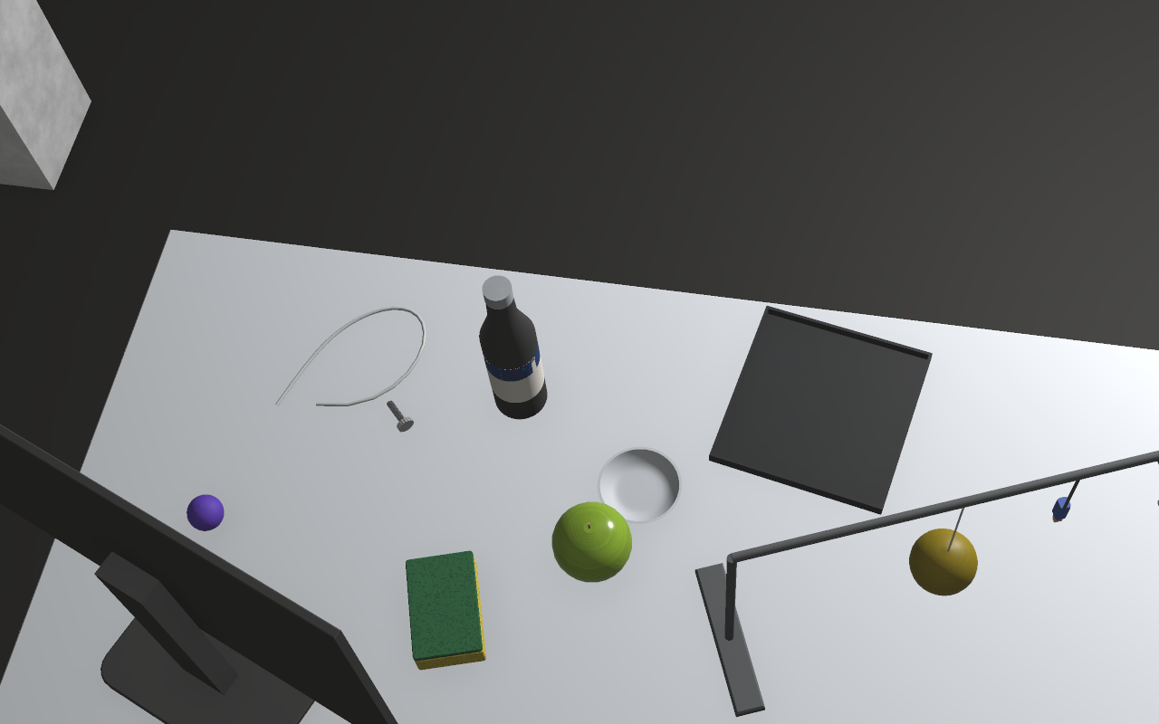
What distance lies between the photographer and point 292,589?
1.67m

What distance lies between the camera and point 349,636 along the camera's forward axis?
1637mm

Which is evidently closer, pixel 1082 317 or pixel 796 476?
pixel 796 476

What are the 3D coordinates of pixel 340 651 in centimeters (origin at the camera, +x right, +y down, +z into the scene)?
(-17.8, 21.5, 115.8)

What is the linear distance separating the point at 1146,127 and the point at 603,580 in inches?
73.04

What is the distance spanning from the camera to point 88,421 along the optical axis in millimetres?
2834

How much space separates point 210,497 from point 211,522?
28mm

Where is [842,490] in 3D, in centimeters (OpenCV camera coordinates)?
(28.3, 13.8, 167.4)

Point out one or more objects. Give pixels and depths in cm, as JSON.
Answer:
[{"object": "bolt", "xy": [402, 420], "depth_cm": 173.7}, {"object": "tray", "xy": [821, 409], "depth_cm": 172.3}]

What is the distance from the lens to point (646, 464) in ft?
5.58

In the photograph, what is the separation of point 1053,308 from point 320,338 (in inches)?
59.88

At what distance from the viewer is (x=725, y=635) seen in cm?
158.5

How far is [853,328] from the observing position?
177.4 cm

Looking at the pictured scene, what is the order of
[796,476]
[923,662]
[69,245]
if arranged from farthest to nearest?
[69,245] → [796,476] → [923,662]

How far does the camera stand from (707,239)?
2929mm

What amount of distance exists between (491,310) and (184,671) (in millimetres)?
496

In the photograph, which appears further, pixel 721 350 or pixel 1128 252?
pixel 1128 252

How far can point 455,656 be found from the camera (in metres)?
1.59
